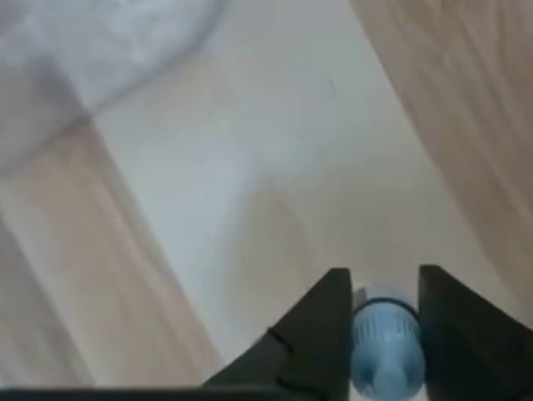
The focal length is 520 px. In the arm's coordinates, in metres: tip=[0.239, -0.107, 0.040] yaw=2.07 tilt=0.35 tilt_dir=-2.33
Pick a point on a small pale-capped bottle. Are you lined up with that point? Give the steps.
Small pale-capped bottle: at (386, 358)
Where the gripper would land: (390, 293)
Gap right in the image ≈ 0.000 m
Gap up in the image ≈ -0.006 m
Image right, in the arm's axes = (cos(yaw), sin(yaw)) = (cos(2.07), sin(2.07)) = (-0.479, 0.878)
Image up, in the arm's axes = (-sin(yaw), cos(yaw)) = (-0.878, -0.479)
Move = gap right · image right + gap up · image up = 0.000 · (-0.479, 0.878) + (-0.006) · (-0.878, -0.479) = (0.005, 0.003) m
Goal = tip + move = (0.239, -0.107) + (0.005, 0.003) = (0.244, -0.104) m
Length of the move = √(0.005² + 0.003²) = 0.006 m
Lined up (within 0.02 m)? 0.006 < 0.02, so yes
